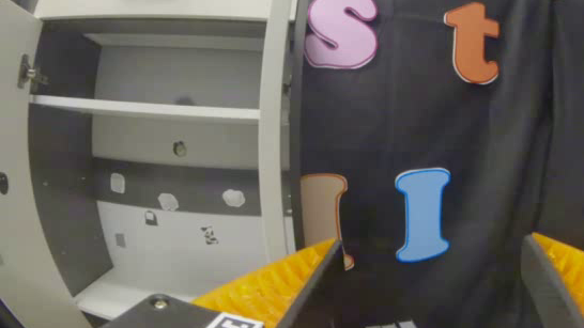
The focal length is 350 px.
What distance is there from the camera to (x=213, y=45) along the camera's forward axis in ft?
2.21

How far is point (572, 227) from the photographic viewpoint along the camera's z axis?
2.090 ft

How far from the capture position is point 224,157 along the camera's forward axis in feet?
2.50

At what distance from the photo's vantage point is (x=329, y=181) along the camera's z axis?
0.81 meters

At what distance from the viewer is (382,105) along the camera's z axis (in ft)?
2.57

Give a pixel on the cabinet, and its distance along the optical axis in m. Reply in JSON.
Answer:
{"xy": [160, 134], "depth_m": 0.757}

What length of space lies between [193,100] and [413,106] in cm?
52.1

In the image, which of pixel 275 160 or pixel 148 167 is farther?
pixel 148 167

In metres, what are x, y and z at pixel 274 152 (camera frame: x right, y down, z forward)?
(-0.012, -0.009, 0.237)

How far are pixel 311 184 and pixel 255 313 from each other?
71.1cm

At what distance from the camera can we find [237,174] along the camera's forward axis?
0.77 m

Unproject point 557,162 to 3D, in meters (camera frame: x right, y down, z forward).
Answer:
(0.674, 0.027, 0.689)

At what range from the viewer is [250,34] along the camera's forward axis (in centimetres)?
52.0

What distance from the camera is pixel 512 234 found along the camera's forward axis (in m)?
0.78

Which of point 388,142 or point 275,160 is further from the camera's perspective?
point 388,142

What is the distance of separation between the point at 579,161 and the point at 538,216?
0.22m

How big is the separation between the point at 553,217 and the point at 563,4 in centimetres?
71.1

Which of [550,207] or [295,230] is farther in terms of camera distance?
[550,207]
